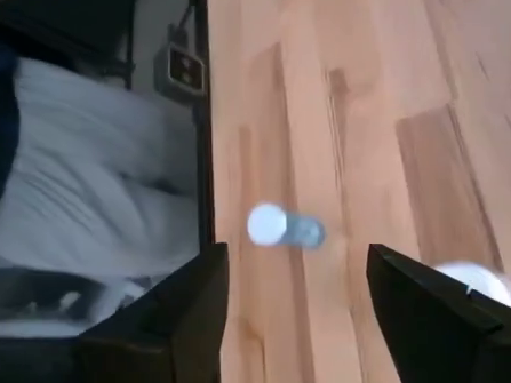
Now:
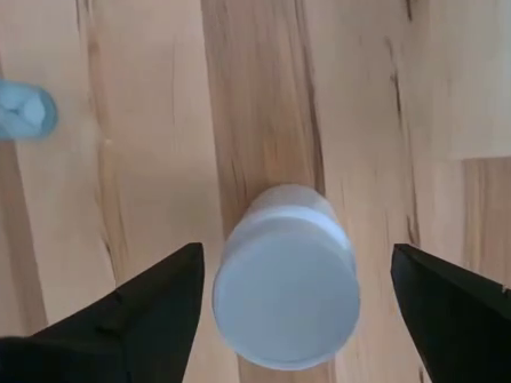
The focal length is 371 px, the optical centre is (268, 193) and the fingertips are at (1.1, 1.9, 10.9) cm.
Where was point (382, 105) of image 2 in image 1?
out of view
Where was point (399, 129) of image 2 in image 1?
out of view
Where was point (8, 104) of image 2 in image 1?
[303, 227]
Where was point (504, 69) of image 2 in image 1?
out of view
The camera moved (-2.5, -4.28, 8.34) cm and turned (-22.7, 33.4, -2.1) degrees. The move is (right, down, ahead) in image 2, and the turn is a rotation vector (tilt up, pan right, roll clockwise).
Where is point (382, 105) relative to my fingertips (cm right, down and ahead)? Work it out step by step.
Same point in image 1: out of view, so can't triangulate
Depth: about 13.1 cm
Right of the camera = (x - centre x) * depth / focal length = (382 - 268) * 13.1 / 371 = 4.0 cm
Down from the camera = (y - centre y) * depth / focal length = (105 - 193) * 13.1 / 371 = -3.1 cm
Offset = (right, down, depth) - fingertips = (4.0, -3.1, 13.1) - (1.1, 1.9, 10.9) = (2.9, -5.0, 2.2) cm
Between the fingers? no
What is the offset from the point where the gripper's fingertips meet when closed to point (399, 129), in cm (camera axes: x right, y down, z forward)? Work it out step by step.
Same point in image 1: out of view, so can't triangulate
Depth: about 13.2 cm
Right of the camera = (x - centre x) * depth / focal length = (399 - 268) * 13.2 / 371 = 4.7 cm
Down from the camera = (y - centre y) * depth / focal length = (129 - 193) * 13.2 / 371 = -2.3 cm
Offset = (right, down, depth) - fingertips = (4.7, -2.3, 13.2) - (1.1, 1.9, 10.9) = (3.6, -4.2, 2.3) cm
Between the fingers? no
